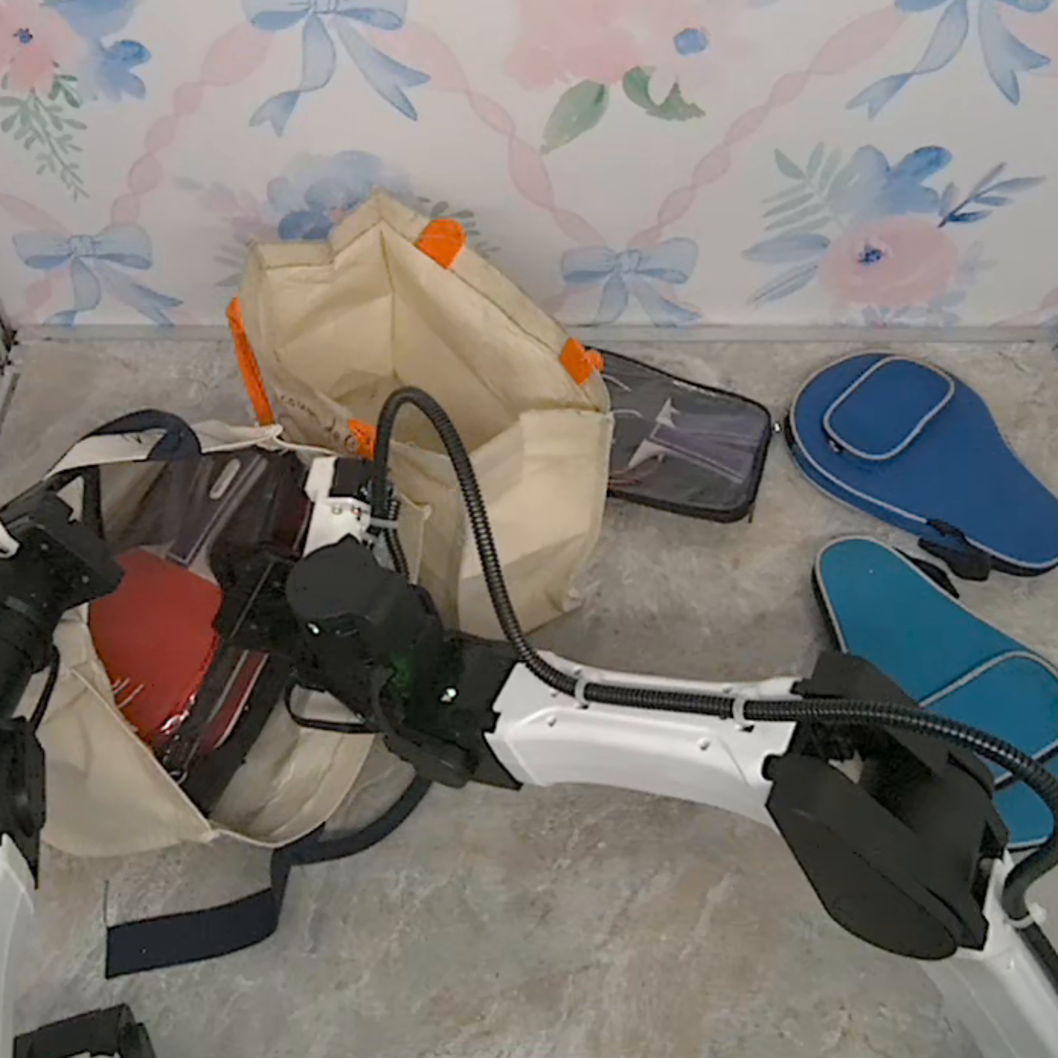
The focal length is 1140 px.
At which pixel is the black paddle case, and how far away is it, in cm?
(674, 444), 110.6 cm
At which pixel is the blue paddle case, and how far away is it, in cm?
(906, 438), 108.3 cm
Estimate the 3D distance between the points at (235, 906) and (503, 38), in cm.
75.1
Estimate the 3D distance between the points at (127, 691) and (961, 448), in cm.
79.6
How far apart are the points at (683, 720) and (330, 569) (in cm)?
22.4
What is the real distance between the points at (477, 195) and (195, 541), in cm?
47.9
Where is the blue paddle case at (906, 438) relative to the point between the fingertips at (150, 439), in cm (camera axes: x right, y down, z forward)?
62.3, -0.5, 33.9
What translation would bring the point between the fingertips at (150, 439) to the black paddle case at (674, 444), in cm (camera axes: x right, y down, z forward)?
40.7, 0.0, 36.1
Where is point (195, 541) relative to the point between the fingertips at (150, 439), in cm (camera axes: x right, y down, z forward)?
0.4, 7.5, 10.5
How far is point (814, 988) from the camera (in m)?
0.824
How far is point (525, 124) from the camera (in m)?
1.072
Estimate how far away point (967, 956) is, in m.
0.542
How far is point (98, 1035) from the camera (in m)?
0.674
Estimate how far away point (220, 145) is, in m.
1.090
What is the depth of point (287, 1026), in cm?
80.7
